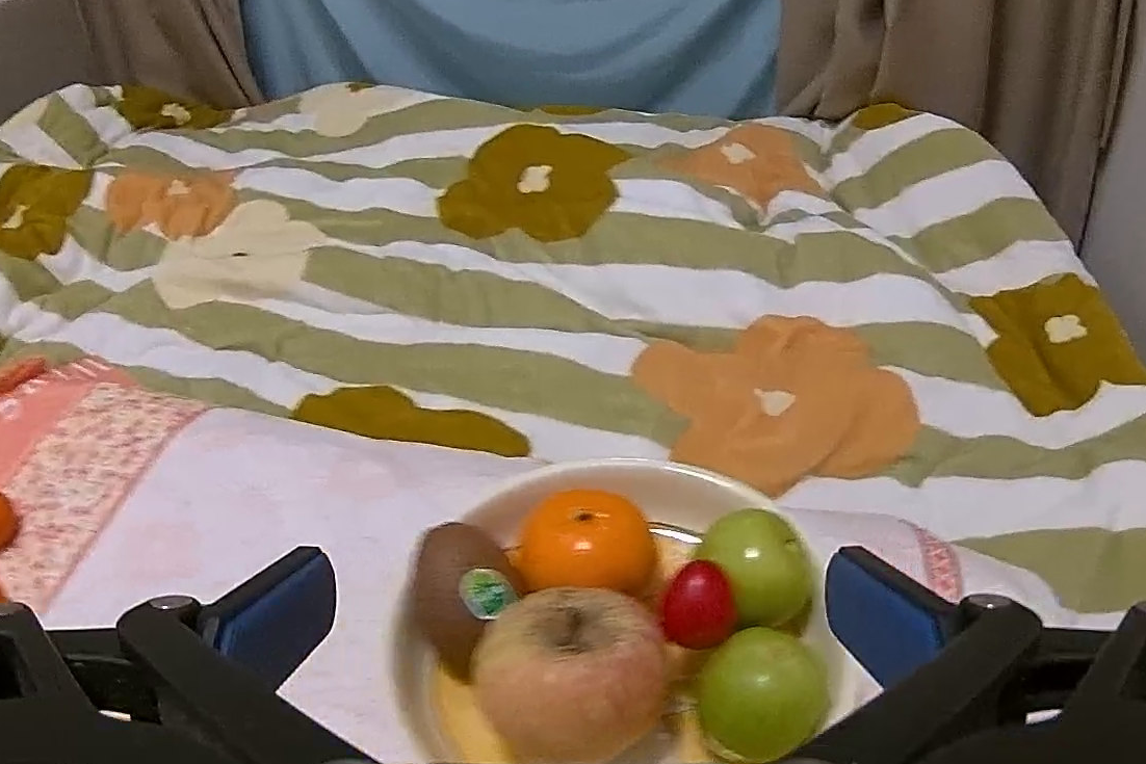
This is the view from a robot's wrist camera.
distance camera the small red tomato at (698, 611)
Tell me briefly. About 28.3 centimeters.
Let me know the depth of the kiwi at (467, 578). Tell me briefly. Depth: 31.0 centimeters.
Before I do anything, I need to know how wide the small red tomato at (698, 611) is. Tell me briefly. Looks like 2.8 centimeters.
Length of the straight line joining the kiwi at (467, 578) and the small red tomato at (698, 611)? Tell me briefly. Somewhere around 9.5 centimeters.
